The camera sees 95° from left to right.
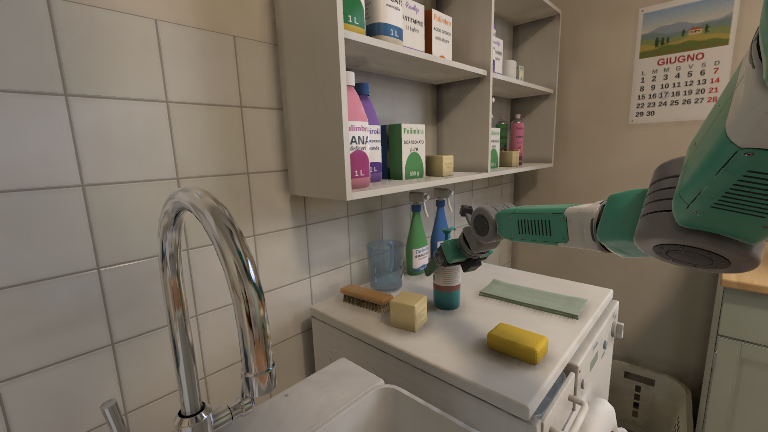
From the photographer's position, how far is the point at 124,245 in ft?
2.190

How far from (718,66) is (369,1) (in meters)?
1.376

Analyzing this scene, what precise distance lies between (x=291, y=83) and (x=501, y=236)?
22.82 inches

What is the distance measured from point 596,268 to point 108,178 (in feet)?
6.228

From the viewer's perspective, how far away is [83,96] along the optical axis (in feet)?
1.982

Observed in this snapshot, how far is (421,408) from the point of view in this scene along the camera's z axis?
54.8cm

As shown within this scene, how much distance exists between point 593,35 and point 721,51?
0.457 metres

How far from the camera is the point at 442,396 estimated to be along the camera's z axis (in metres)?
0.662

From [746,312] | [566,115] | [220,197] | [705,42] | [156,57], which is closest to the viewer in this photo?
[156,57]

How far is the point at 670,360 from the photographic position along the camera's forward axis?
1577 millimetres

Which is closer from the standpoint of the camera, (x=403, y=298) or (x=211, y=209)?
(x=211, y=209)

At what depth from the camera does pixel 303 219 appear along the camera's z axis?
956 mm

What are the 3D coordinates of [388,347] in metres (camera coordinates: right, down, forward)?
(0.009, 0.274, 0.741)

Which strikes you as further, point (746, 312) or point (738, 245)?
point (746, 312)

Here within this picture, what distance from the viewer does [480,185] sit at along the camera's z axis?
5.441 feet

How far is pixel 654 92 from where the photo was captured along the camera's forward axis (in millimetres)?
1467

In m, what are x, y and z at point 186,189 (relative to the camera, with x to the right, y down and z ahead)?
(-0.172, -0.023, 0.309)

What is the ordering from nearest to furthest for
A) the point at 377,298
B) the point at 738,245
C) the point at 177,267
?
1. the point at 738,245
2. the point at 177,267
3. the point at 377,298

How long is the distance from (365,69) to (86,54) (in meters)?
0.630

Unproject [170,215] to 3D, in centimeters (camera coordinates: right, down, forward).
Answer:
(-20.7, 0.0, 34.5)

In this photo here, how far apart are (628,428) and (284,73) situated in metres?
1.966

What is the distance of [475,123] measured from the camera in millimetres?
1219

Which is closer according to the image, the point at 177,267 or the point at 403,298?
the point at 177,267
